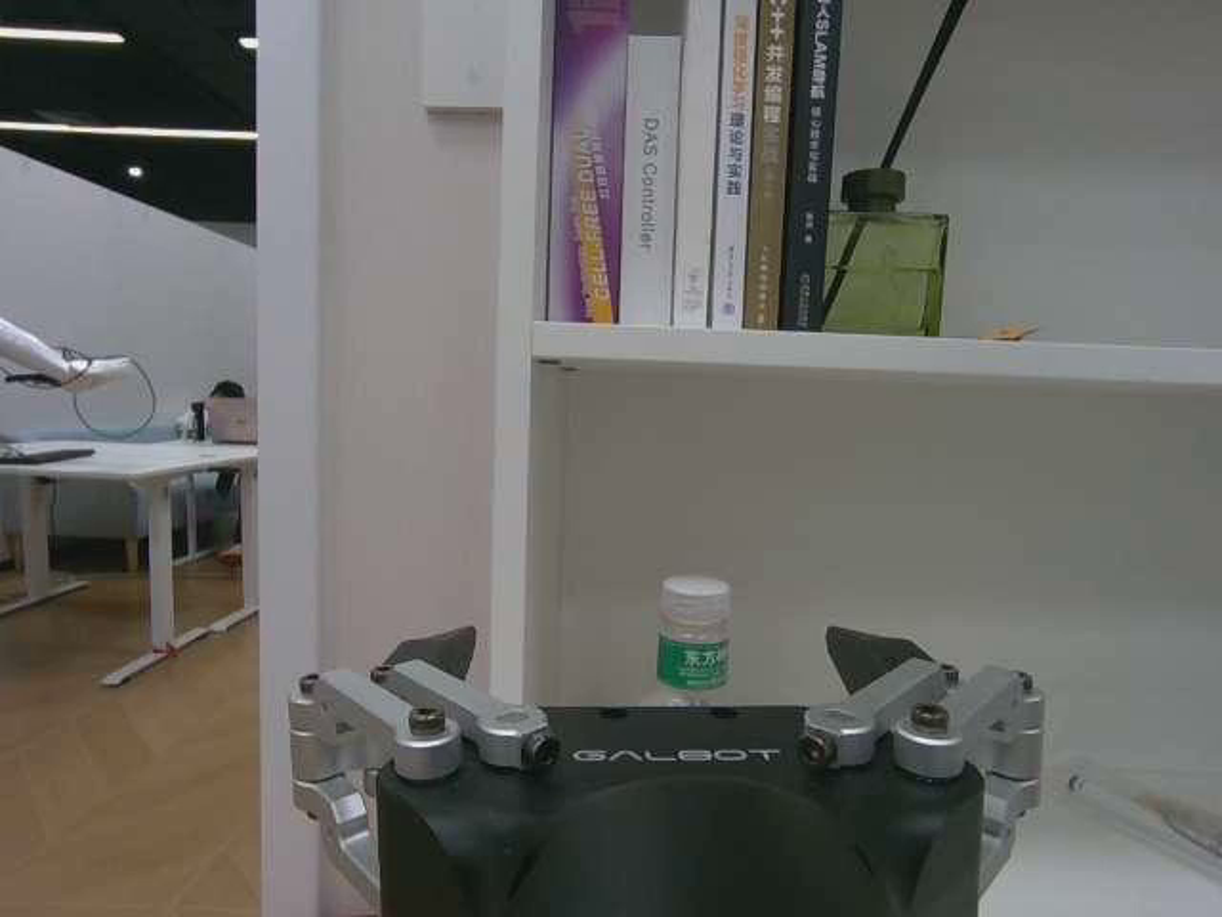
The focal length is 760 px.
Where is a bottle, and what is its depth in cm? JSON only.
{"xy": [694, 616], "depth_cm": 41.9}
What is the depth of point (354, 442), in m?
0.642
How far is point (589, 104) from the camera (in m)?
0.430
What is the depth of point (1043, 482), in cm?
63.0
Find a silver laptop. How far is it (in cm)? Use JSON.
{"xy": [231, 415], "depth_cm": 391.5}
